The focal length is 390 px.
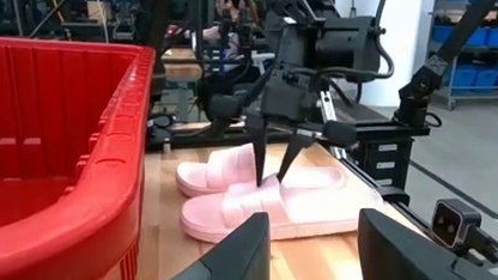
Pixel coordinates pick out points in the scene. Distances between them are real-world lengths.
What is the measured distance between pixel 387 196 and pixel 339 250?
174 mm

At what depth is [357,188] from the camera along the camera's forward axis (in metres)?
0.609

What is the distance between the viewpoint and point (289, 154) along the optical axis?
0.503 m

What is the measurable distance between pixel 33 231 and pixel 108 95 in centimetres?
54.1

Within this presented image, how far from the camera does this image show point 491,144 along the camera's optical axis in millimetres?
3921

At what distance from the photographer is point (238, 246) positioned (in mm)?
79

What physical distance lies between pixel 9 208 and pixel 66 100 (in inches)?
6.67

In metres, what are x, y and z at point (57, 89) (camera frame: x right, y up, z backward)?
(-0.275, 0.073, -0.593)

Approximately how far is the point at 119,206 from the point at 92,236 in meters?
0.014

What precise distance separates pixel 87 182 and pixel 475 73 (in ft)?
19.800

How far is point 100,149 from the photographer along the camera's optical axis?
0.507 ft

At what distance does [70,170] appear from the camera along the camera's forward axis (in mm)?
628

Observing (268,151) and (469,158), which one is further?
(469,158)

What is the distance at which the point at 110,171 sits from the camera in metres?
0.133

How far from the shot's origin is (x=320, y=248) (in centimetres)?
45.4

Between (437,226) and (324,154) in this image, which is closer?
(437,226)

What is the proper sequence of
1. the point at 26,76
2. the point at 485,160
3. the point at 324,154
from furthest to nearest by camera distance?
the point at 485,160 > the point at 324,154 > the point at 26,76

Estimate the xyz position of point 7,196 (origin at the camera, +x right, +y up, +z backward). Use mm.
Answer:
(-331, -79, -558)

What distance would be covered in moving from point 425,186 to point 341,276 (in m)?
2.882

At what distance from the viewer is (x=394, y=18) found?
4339mm

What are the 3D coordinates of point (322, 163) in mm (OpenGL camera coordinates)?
(141, -45, -728)

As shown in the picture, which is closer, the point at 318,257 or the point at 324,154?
the point at 318,257

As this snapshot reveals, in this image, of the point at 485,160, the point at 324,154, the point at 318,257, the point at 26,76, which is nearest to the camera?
the point at 318,257
